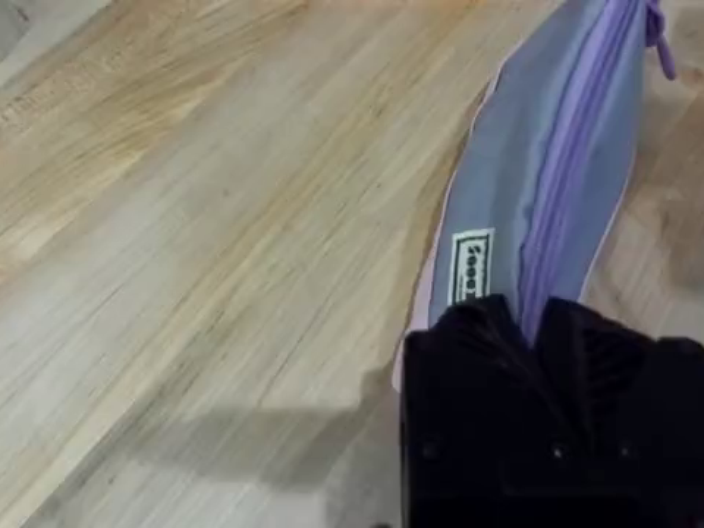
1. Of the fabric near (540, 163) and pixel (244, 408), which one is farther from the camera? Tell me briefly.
Pixel (244, 408), I'd say.
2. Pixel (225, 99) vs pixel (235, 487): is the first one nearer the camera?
nope
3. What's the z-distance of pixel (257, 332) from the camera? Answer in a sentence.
It's 26.9 cm away.
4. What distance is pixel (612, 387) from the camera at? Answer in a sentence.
It's 11.8 cm away.
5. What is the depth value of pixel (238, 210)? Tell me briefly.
About 29.1 cm.
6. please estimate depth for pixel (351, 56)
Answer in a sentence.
The depth is 32.7 cm.
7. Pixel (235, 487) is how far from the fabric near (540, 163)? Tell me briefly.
Roughly 19.3 cm.
